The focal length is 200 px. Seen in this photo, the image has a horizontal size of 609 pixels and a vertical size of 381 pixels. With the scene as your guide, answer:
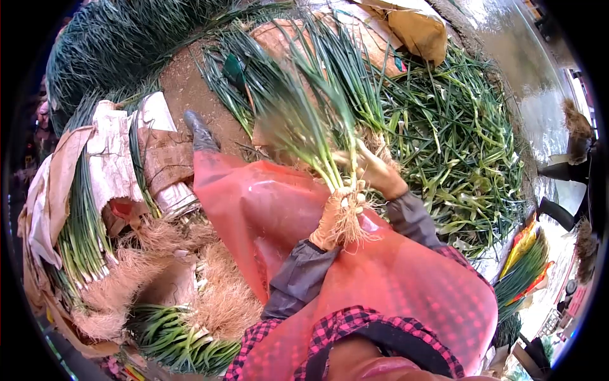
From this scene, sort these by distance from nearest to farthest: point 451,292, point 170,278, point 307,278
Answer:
1. point 451,292
2. point 307,278
3. point 170,278

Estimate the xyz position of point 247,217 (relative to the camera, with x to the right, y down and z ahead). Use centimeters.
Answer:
(-12.4, 5.1, 39.3)

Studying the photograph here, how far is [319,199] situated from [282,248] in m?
0.145

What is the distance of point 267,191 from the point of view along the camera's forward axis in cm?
39.3

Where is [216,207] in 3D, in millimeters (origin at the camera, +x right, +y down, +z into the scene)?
(-205, 32, 409)

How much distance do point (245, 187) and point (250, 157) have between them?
422mm

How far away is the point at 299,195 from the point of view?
0.409m

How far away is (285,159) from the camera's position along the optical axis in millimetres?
699

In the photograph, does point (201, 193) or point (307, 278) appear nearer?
point (307, 278)

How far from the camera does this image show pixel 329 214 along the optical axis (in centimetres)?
37.8

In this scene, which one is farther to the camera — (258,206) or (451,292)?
(258,206)

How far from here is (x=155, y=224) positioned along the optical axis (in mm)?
431

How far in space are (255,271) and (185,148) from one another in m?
0.604

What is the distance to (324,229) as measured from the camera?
0.380 metres

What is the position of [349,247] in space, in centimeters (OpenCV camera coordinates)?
(8.1, 10.4, 35.7)

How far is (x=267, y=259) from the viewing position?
0.425 metres

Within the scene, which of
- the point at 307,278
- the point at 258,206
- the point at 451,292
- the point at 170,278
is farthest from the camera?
the point at 170,278

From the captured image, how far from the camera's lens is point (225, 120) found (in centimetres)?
75.2

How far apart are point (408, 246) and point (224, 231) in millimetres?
388

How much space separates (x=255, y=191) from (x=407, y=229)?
33.4 cm

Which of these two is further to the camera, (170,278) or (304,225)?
(170,278)

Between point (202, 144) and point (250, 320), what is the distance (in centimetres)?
57.7

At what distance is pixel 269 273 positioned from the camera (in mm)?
424
